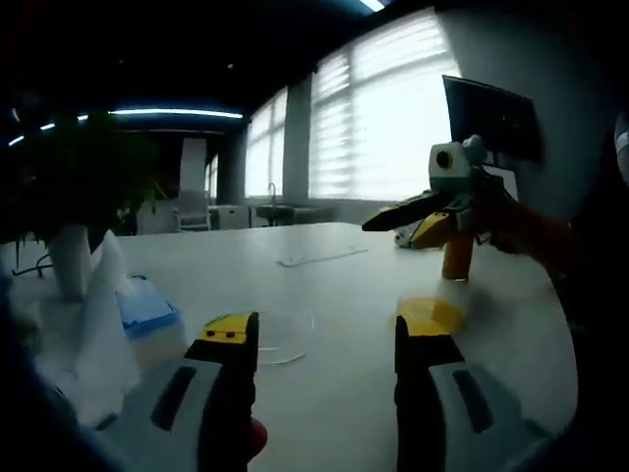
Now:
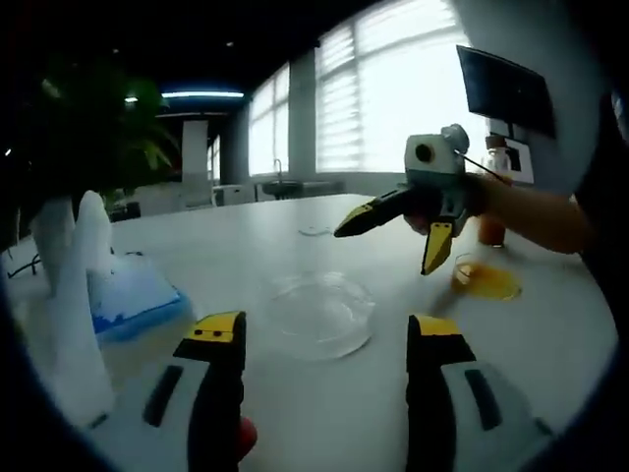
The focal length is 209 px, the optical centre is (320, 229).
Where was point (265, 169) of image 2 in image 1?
[260, 192]
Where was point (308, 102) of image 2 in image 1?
[303, 127]
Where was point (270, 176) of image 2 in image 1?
[265, 199]
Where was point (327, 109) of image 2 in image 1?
[323, 135]
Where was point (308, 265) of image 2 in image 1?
[279, 292]
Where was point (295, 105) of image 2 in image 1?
[291, 129]
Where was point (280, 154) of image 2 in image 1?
[275, 178]
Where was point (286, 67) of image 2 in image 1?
[284, 91]
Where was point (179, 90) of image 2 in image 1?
[180, 108]
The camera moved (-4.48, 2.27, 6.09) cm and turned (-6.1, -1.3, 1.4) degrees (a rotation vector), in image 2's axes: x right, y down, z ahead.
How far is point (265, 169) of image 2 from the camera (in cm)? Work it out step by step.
In image 1: (260, 192)
Lens distortion: small
With the camera's turn undone = (260, 192) rotated by (6.1, 1.3, -1.4) degrees = (263, 170)
Parallax in x = 263 - 265 = -2 px, too small to triangulate
Depth: about 338.6 cm
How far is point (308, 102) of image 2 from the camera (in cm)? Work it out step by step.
In image 1: (303, 127)
Lens distortion: too large to triangulate
Depth: about 225.0 cm
